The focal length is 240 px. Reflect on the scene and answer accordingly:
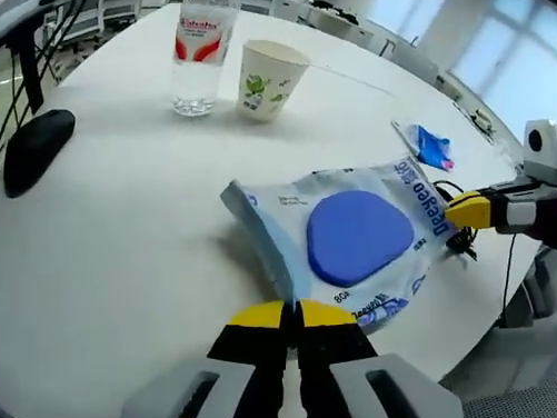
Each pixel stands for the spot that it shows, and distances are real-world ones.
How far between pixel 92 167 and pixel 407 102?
0.700 meters

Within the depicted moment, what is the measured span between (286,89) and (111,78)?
25.0 cm

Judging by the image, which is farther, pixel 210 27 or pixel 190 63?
pixel 190 63

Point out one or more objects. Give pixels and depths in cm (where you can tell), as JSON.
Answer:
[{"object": "blue-and-white pouch", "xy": [346, 239], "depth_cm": 15.9}, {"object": "paper cup", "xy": [268, 80], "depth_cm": 20.7}, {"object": "clear water bottle", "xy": [202, 36]}, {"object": "dark mouse", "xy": [37, 147]}]

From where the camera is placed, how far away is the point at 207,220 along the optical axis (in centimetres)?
16.5

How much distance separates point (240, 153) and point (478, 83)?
2.948m

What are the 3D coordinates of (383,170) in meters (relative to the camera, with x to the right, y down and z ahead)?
(0.108, -0.039, 0.224)

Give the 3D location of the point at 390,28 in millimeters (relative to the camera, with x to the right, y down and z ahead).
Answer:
(1709, -2804, 2531)

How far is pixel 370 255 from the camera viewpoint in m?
0.156

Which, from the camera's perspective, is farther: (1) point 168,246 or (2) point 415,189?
(2) point 415,189

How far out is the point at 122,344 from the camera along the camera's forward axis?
0.323ft

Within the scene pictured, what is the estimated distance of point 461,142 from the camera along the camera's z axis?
1.835ft

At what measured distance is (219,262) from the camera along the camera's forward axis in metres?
0.150

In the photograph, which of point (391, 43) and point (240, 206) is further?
point (391, 43)

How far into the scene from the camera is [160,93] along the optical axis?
0.234 m

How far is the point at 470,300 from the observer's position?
0.196 m

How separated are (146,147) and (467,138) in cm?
97.7

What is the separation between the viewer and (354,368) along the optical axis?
5.7 centimetres
